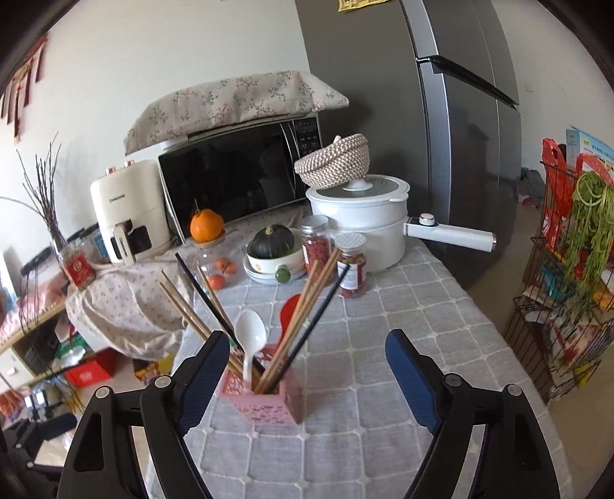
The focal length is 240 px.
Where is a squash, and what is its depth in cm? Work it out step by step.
Pixel: (273, 241)
Edges: (251, 241), (294, 241)
Span in pixels = 294 − 251 = 43 px
Physical span ≈ 10.0 cm
Distance from the camera = focal length × physical span ÷ span in pixels = 240 × 10.0 ÷ 43 = 55.8 cm
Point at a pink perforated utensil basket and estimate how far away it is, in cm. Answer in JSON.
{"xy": [280, 408], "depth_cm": 23.4}
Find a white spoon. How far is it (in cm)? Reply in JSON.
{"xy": [250, 331], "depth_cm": 23.6}
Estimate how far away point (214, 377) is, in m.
0.091
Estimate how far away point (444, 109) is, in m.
0.393
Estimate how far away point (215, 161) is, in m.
0.519
